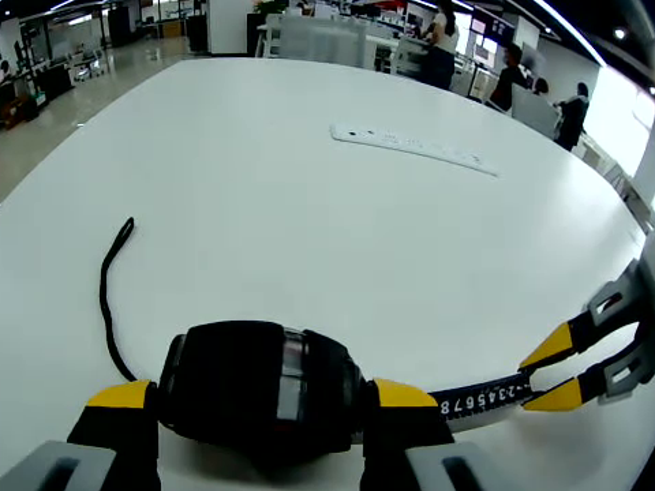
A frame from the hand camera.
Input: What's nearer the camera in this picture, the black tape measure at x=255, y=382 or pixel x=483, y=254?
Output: the black tape measure at x=255, y=382
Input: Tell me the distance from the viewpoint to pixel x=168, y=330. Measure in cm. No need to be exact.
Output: 16 cm
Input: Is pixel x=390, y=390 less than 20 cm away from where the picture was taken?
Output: yep
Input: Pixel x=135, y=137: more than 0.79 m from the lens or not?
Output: nope
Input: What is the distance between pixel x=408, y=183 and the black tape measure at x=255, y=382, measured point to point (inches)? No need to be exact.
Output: 12 in
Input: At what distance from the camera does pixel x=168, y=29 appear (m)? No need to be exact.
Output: 3.86 m
